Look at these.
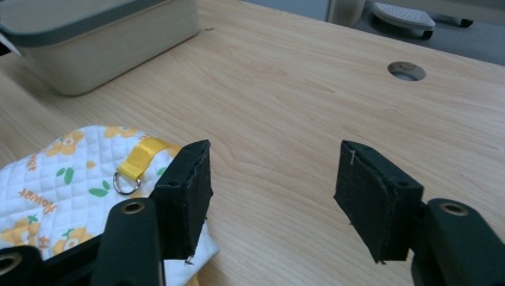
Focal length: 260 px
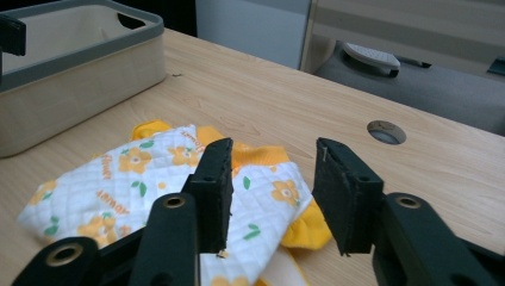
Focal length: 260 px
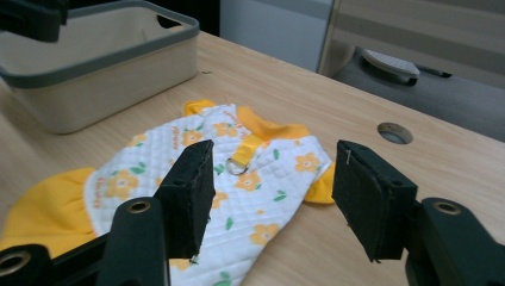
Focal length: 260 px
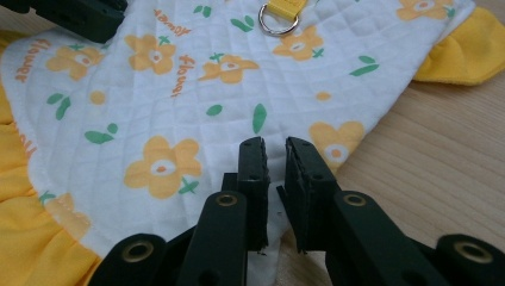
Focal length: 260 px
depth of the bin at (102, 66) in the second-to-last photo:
31.3 cm.
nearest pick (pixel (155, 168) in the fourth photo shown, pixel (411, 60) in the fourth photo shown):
Pixel (155, 168) in the fourth photo shown.
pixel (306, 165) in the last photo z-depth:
7.5 cm.
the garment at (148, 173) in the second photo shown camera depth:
23.7 cm.
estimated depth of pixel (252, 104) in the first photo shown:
32.1 cm.
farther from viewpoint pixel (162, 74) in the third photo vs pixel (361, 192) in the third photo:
Pixel (162, 74) in the third photo.
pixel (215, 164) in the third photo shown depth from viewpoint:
29.2 cm.
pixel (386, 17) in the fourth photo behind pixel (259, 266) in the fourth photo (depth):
5.7 cm.
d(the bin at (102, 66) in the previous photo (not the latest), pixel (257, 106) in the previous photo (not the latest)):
21.5 cm.
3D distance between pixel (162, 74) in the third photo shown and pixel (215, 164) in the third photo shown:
19.1 cm.
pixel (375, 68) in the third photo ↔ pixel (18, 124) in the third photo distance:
190.0 cm.
